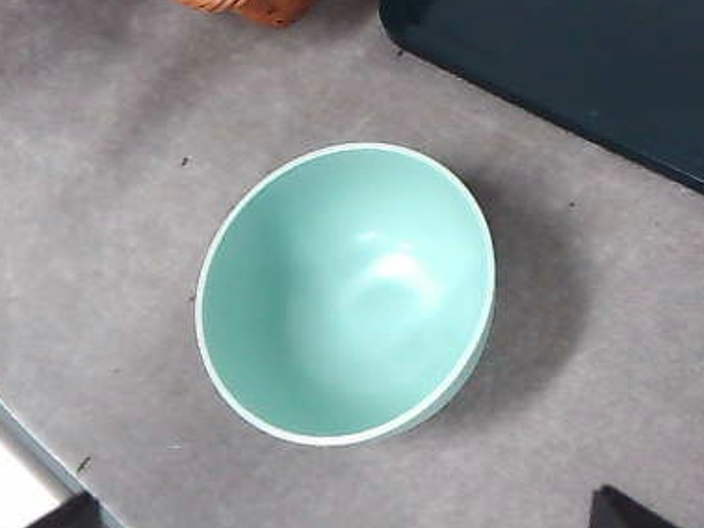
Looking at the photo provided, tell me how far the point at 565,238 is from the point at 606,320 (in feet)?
0.130

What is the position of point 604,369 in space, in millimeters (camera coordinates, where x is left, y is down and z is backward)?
(-98, 41, -324)

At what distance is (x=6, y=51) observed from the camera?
0.515 metres

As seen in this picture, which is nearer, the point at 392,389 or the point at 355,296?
the point at 392,389

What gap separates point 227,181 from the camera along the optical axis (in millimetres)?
422

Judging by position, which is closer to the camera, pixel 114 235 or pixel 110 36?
pixel 114 235

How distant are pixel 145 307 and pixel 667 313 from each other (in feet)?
0.784

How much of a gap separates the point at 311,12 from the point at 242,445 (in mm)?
225

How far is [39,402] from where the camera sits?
409 mm

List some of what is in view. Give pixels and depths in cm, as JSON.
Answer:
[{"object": "tray", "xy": [684, 28], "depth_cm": 36.2}, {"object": "bowl", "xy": [348, 292], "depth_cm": 36.7}]

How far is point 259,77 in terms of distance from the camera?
0.439m

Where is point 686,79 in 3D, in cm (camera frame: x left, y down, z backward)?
(-13.8, -7.6, -35.3)

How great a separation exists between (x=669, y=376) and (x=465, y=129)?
0.143 meters

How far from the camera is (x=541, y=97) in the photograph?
0.369m

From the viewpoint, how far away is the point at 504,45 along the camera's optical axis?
15.38 inches

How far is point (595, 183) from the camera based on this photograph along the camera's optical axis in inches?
13.93

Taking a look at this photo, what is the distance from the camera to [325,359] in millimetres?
361

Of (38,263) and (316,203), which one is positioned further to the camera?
(38,263)
